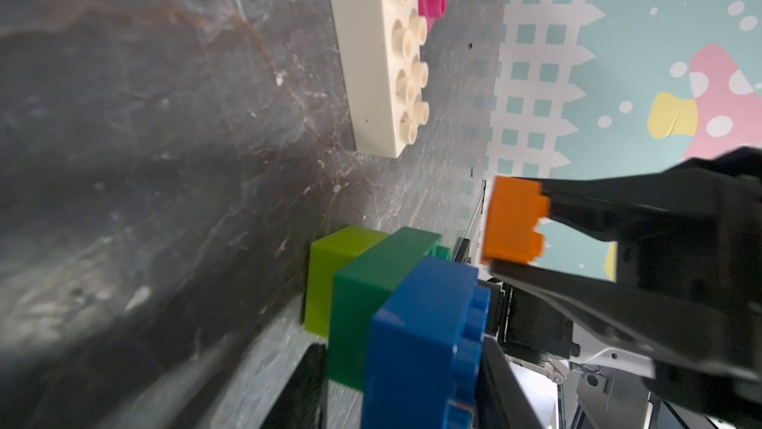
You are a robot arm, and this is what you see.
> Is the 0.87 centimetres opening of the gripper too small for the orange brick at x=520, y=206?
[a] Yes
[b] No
a
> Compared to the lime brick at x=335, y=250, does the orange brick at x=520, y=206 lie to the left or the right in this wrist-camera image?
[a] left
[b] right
b
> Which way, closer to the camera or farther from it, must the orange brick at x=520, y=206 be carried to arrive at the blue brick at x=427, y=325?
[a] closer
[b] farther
a
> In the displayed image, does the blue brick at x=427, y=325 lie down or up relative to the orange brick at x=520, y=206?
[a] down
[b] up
a
